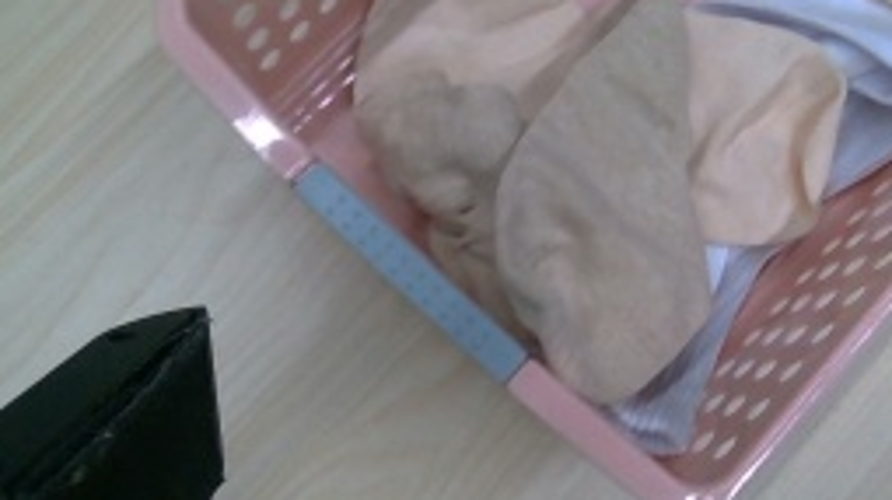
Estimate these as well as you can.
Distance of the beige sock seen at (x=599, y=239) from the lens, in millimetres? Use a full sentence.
The z-distance from the camera to the beige sock seen at (x=599, y=239) is 246 millimetres.
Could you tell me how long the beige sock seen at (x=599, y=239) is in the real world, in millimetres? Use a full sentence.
The estimate for the length of the beige sock seen at (x=599, y=239) is 115 millimetres.
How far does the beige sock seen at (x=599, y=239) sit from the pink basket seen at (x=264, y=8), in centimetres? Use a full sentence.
The pink basket seen at (x=264, y=8) and the beige sock seen at (x=599, y=239) sit about 13.3 centimetres from each other.
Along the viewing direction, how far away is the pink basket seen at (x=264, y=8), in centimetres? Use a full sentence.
From where the picture was taken, the pink basket seen at (x=264, y=8) is about 24.6 centimetres away.
